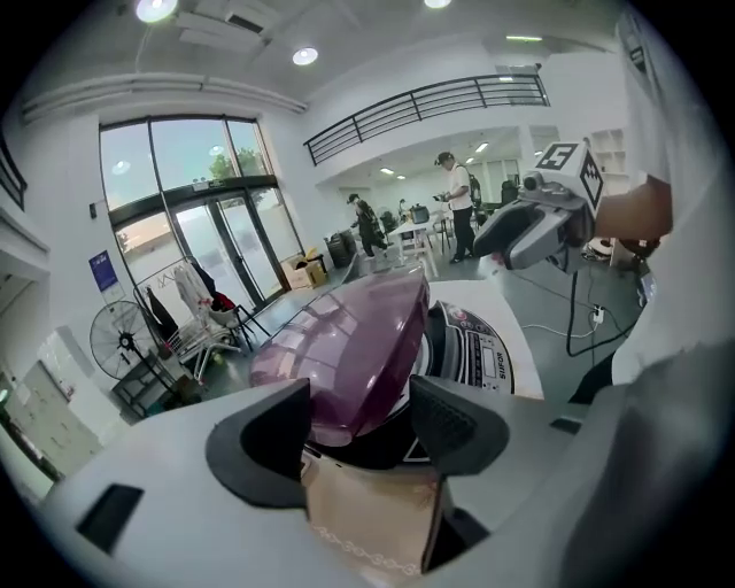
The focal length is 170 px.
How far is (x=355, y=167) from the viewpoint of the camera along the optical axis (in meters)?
4.012

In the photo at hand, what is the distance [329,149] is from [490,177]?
5851 mm

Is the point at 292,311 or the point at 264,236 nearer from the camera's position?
the point at 292,311

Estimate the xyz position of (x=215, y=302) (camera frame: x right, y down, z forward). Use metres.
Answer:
(-2.180, 0.114, 2.116)

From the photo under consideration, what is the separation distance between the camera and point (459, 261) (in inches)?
105.15

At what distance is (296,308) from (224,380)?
1634 millimetres

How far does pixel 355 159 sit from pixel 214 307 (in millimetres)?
4558

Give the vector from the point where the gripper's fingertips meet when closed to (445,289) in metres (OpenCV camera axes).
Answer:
(0.339, -0.074, 0.580)

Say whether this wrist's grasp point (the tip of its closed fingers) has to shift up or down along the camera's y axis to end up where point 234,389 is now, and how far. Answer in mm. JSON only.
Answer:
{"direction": "down", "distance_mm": 980}

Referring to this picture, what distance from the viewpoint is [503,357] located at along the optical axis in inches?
6.12

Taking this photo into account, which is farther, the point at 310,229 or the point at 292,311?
the point at 310,229

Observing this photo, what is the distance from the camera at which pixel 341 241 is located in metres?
4.107

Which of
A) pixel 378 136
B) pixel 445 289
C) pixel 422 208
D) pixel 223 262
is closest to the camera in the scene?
pixel 445 289

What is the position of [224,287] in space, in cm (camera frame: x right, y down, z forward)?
(-246.6, -13.0, 262.2)

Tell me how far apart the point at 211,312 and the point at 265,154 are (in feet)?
13.076

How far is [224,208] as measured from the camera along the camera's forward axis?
2.556m

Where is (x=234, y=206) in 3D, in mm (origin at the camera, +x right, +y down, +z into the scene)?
(-2519, -1755, 2744)

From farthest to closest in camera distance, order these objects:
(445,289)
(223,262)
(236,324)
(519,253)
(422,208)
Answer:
(223,262)
(422,208)
(236,324)
(445,289)
(519,253)

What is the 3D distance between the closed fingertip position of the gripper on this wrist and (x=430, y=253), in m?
2.441

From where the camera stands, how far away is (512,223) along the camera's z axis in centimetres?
17.1

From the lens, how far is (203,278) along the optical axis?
1919mm

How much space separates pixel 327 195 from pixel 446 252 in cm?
395.1

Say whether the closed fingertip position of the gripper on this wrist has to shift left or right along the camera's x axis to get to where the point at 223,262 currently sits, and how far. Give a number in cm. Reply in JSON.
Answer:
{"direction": "left", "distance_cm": 252.0}

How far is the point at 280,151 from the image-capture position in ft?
10.902

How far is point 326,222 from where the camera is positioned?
4.865 meters

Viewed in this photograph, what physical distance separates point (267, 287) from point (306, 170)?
3.403 m
